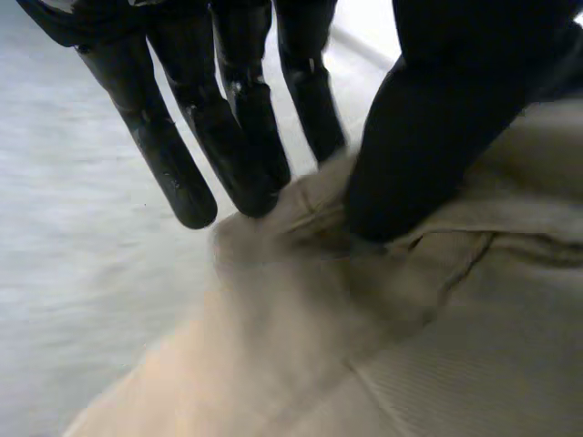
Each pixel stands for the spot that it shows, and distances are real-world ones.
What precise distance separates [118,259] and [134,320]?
0.14 metres

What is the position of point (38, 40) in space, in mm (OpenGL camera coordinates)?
(-774, 553, -1082)

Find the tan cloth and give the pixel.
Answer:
(437, 346)

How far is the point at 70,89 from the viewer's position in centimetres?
98.6

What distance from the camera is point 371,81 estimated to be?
209.4cm

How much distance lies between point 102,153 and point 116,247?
0.30 metres

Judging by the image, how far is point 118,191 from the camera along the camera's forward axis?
2.638 ft

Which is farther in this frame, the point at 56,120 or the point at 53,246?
the point at 56,120

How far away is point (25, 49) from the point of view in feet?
3.37

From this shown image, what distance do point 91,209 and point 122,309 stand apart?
246 millimetres

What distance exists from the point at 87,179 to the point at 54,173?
0.07m

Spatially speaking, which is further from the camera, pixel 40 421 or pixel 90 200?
pixel 90 200

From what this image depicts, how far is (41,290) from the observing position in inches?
23.13

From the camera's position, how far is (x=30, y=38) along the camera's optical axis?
107.3 centimetres

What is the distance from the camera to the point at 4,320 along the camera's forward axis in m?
0.54

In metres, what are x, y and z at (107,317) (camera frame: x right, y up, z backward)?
(-0.314, -0.163, -0.602)

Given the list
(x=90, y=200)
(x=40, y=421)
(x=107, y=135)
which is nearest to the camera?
(x=40, y=421)

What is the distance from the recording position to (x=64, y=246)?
659 mm
